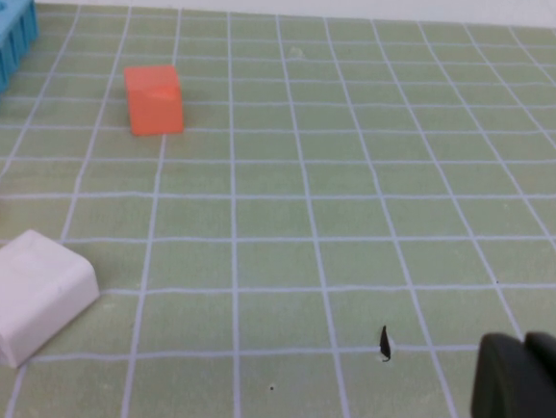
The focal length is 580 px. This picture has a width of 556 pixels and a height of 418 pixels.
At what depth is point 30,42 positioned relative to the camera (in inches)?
20.22

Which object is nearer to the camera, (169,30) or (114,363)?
(114,363)

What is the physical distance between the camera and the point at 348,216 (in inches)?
14.45

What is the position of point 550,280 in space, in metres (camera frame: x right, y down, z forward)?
(0.157, 0.041, 0.337)

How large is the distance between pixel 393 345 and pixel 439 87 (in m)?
0.29

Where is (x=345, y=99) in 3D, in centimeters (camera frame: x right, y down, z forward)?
(5.6, -9.1, 48.4)

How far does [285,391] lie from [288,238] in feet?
0.34

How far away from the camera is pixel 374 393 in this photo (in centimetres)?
27.0

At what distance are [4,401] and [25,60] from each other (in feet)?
1.08

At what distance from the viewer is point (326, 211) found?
36.9 centimetres

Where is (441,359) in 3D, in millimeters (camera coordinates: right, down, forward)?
(80, 74, 287)

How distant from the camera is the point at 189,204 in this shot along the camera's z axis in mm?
364

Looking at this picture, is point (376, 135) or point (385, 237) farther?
point (376, 135)

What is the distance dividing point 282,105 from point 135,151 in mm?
129

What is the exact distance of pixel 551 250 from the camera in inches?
14.04

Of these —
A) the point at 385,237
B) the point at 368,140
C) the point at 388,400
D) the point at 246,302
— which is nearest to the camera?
the point at 388,400

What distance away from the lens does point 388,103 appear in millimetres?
483

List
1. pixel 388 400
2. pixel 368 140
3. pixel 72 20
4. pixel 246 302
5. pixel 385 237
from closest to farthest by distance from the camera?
pixel 388 400
pixel 246 302
pixel 385 237
pixel 368 140
pixel 72 20

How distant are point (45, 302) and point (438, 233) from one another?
22.8 cm

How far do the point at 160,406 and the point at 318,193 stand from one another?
17.8 cm

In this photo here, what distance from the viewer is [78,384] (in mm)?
262

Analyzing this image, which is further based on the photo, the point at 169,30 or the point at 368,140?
the point at 169,30

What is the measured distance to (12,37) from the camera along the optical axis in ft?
1.50
